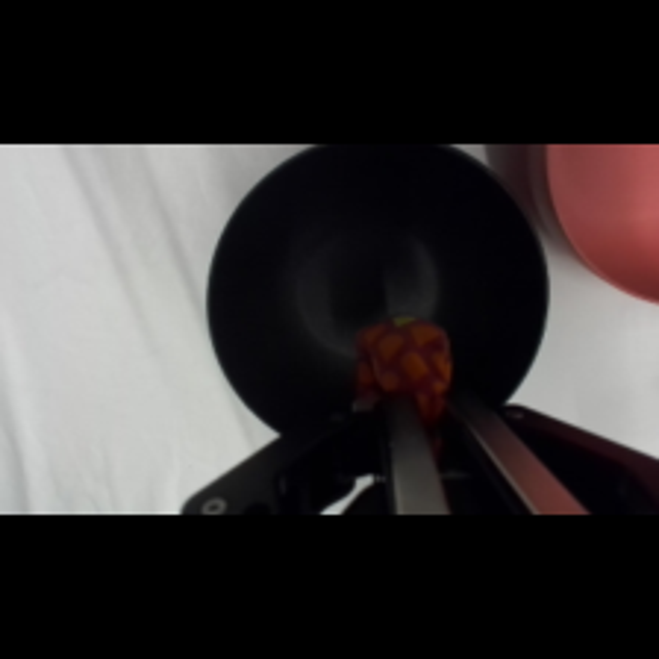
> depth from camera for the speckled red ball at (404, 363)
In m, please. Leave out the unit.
0.123
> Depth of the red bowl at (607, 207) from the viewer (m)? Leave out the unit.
0.217
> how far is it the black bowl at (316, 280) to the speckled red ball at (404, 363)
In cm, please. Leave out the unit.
12.9
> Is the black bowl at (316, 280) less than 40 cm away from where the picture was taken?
yes
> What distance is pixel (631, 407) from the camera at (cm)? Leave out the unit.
25.9
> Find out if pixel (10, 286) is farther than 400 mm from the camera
no
